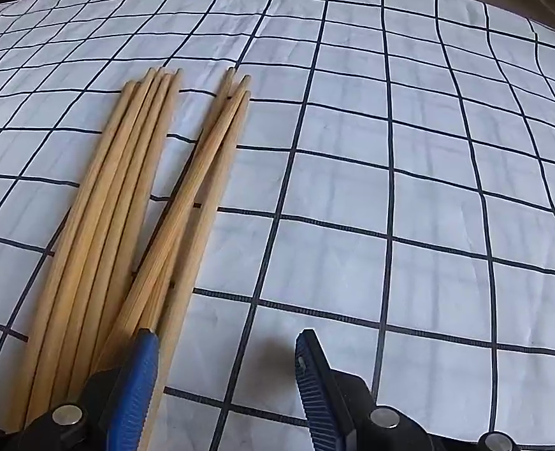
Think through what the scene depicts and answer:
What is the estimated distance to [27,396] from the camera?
0.10 metres

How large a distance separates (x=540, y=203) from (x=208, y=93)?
19.1 cm

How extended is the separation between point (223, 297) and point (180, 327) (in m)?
0.02

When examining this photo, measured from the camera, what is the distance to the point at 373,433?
72 millimetres

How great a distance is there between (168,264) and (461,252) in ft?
0.39

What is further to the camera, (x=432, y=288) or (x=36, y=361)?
(x=432, y=288)

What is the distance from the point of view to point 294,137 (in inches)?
7.53

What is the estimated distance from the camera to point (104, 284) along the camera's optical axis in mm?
136

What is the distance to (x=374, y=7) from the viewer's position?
11.34 inches

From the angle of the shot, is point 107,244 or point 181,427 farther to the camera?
point 107,244

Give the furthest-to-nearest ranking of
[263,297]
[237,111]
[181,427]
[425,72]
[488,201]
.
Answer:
[425,72] → [237,111] → [488,201] → [263,297] → [181,427]

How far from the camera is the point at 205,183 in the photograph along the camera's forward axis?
0.553 ft

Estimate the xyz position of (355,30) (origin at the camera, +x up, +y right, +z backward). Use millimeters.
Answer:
(148, 63, -268)

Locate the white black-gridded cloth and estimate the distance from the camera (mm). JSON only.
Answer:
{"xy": [415, 174], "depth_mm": 178}

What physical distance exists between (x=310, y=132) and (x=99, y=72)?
15.6 cm

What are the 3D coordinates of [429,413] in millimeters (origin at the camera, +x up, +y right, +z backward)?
(-62, 53, -115)

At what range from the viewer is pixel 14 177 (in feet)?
0.58

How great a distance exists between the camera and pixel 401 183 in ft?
0.57
